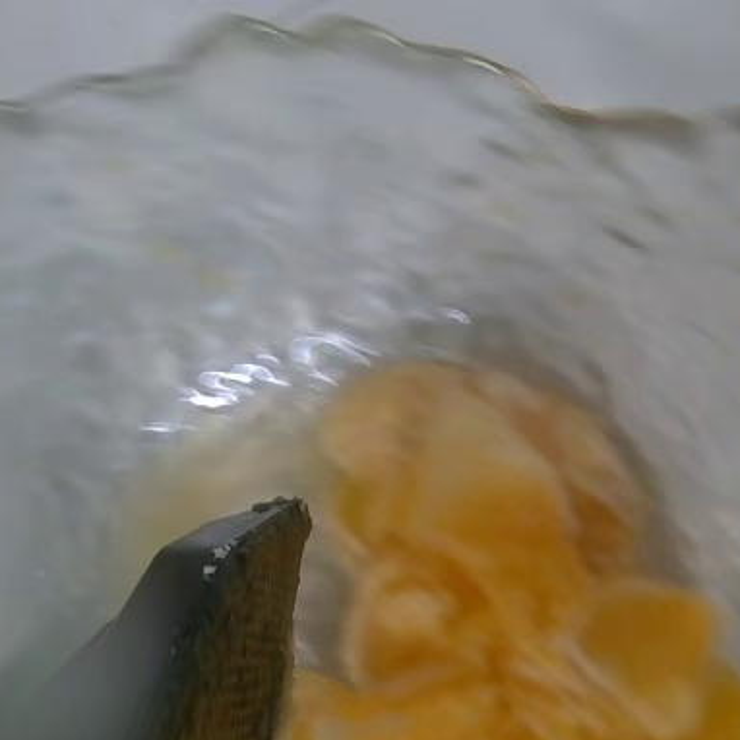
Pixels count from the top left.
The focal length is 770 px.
What depth would a depth sensor at the camera report for the orange segment near (644, 647)?
approximately 12.8 cm
What width must the gripper clear to close on the orange segment near (644, 647)?
approximately 2.2 cm
